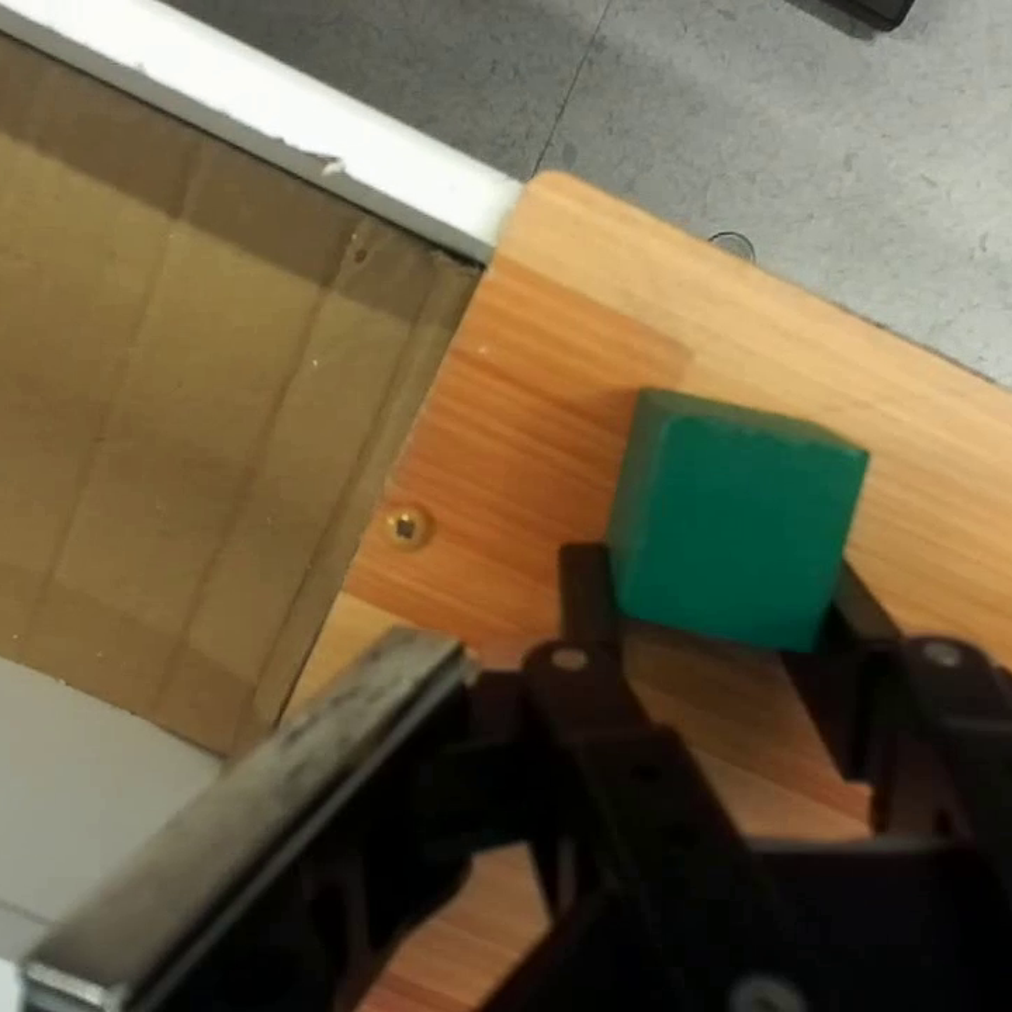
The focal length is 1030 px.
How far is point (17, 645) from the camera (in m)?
0.274
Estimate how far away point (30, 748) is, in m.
0.243
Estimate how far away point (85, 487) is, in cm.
26.2
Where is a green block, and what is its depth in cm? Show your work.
Position in the image: (738, 520)
Opposite edges: (702, 635), (758, 413)
Size in the image = sqrt((758 - 702)^2 + (635 - 413)^2) = 229 px
Physical size ≈ 3.3 cm
Depth = focal length * physical size / size in the image = 1030 * 3.3 / 229 = 14.8 cm
